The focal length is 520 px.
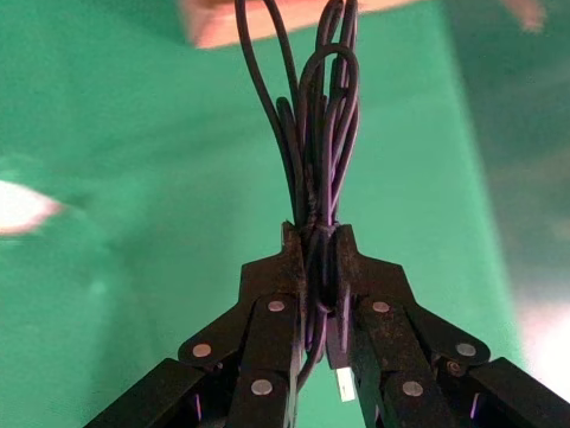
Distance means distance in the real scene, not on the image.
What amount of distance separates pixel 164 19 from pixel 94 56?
0.04 meters

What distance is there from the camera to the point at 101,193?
27.9 centimetres

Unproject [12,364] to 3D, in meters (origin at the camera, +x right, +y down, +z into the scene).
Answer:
(-0.140, 0.077, 0.261)

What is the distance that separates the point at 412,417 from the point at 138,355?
0.756ft

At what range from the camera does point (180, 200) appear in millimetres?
293

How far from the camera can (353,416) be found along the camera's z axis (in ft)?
1.08

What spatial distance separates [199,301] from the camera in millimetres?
295

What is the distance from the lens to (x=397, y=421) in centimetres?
8.0

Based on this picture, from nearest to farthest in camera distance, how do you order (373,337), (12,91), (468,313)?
(373,337)
(12,91)
(468,313)

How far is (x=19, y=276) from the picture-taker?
26.3cm

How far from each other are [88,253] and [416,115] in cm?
22.8

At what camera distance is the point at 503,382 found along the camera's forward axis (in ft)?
0.30

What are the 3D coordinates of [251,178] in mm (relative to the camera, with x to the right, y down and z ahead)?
(-20, -21, 309)

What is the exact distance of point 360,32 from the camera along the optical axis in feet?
1.12

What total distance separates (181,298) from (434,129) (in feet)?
0.67

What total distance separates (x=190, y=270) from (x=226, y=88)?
108 mm

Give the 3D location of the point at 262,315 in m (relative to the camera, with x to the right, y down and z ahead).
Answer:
(-0.005, 0.022, 0.109)

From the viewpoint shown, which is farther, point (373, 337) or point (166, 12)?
point (166, 12)

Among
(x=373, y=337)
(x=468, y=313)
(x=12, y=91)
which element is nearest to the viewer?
(x=373, y=337)

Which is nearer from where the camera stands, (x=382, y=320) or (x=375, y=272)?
(x=382, y=320)

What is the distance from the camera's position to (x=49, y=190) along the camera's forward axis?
27.0cm

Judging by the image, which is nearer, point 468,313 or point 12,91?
point 12,91

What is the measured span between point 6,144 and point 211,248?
12.0 cm
